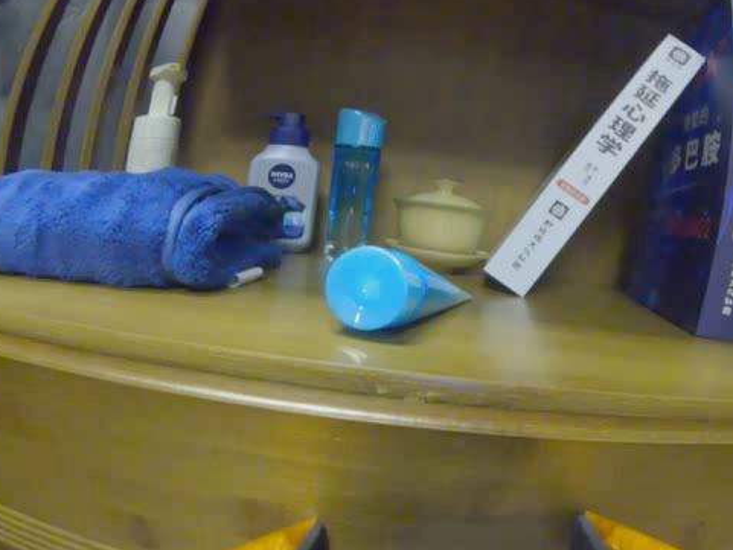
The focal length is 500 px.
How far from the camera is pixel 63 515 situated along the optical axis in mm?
147

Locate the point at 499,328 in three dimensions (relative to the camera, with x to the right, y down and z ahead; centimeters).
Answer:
(5.8, 2.6, 21.3)

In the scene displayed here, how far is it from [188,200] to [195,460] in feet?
0.463

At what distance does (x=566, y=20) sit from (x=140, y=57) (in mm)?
427

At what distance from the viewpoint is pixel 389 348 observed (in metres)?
0.163

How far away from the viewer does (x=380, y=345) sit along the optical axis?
0.548 feet

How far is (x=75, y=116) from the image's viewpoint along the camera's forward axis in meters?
0.322

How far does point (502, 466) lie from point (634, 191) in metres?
0.419

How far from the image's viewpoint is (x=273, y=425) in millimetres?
133

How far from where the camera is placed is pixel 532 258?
0.315 metres

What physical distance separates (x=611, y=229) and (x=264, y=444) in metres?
0.435

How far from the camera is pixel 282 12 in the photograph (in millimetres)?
478

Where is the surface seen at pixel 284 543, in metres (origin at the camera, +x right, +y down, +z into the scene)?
(-0.027, 0.085, 0.121)

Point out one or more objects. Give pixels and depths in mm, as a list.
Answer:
- countertop (564,357): 170 mm
- lidded cup (441,218): 380 mm
- blue tube (387,288): 173 mm
- pump bottle (154,127): 399 mm
- rolled blue towel (121,224): 212 mm

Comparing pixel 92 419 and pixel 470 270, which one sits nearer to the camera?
pixel 92 419

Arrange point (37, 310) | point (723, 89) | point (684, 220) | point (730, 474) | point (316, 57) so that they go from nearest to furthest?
point (730, 474) → point (37, 310) → point (723, 89) → point (684, 220) → point (316, 57)

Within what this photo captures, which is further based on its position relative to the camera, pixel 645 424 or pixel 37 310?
pixel 37 310

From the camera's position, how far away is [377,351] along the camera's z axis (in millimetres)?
157
